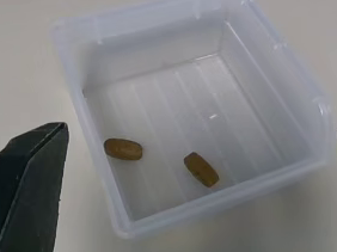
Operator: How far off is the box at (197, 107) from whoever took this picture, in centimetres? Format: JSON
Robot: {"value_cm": 26.7}
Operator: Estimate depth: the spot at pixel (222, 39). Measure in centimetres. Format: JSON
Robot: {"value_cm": 29.1}
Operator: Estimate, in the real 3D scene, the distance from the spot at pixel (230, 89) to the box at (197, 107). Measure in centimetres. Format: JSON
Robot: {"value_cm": 2.4}
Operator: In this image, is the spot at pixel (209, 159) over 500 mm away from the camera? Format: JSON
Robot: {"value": false}
